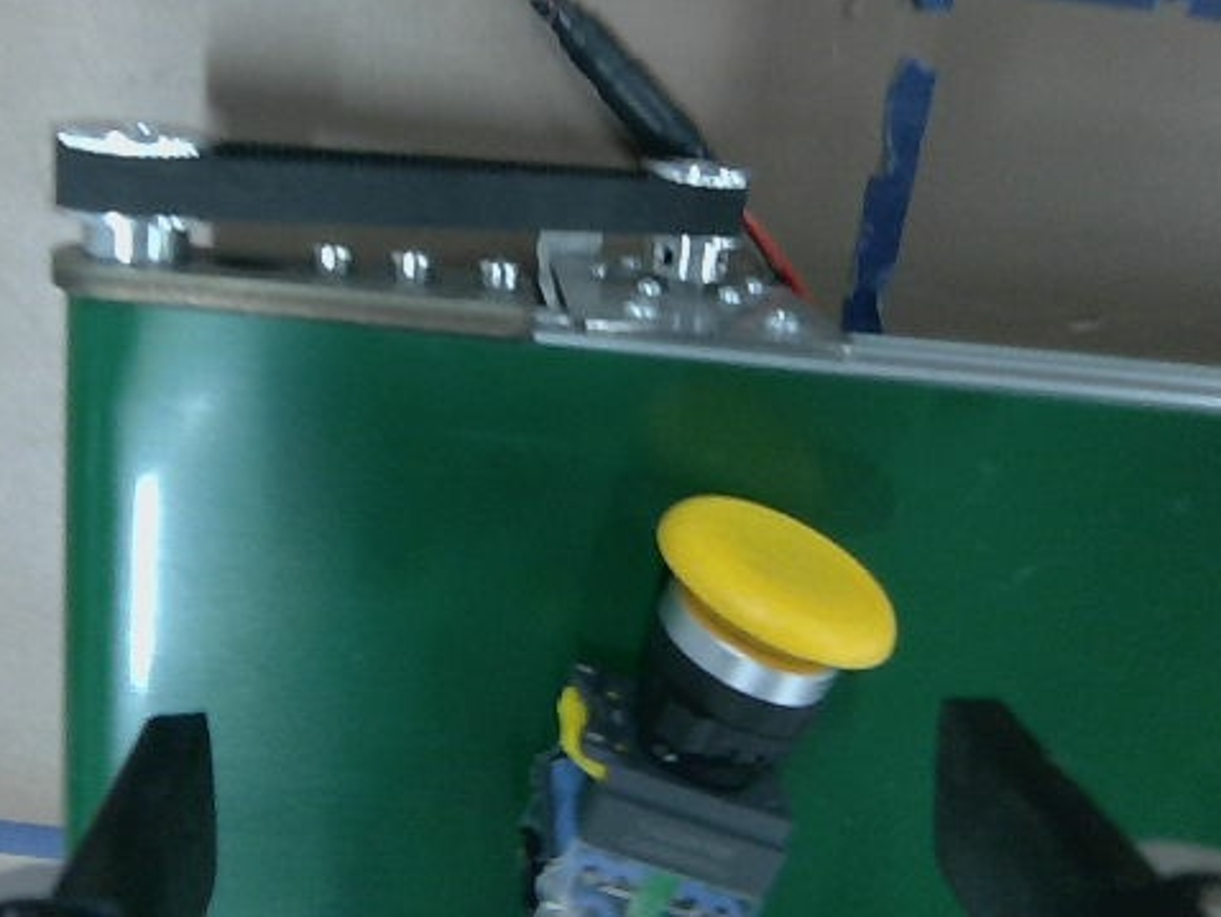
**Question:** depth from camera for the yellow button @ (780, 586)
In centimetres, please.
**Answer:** 19.0 centimetres

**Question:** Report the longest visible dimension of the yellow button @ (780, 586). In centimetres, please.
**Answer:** 4.1 centimetres

